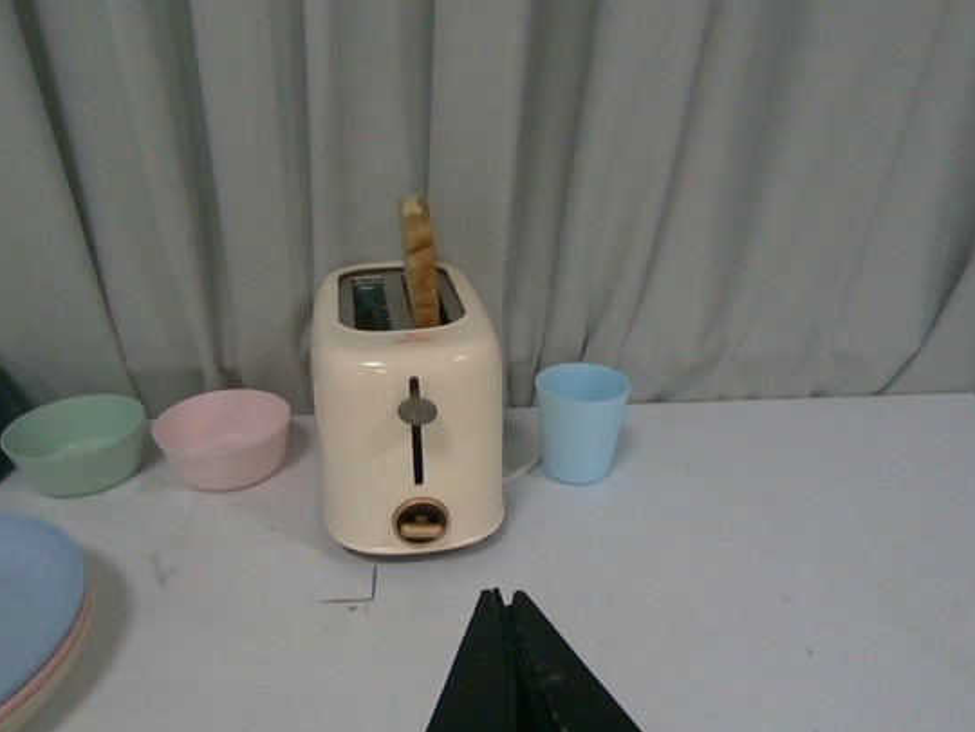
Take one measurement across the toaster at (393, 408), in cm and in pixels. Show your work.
Physical span ≈ 12.5 cm
Opposite edges: (316, 414), (502, 401)
Span in the image = sqrt((502 - 316)^2 + (414 - 401)^2) = 186 px
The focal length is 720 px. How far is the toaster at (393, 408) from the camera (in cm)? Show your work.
Depth = focal length * physical span / span in the image = 720 * 12.5 / 186 = 48.4 cm
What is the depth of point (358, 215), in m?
0.600
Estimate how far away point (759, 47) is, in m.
0.549
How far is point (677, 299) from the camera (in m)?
0.647
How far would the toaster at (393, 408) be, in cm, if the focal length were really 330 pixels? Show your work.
Depth = focal length * physical span / span in the image = 330 * 12.5 / 186 = 22.2 cm
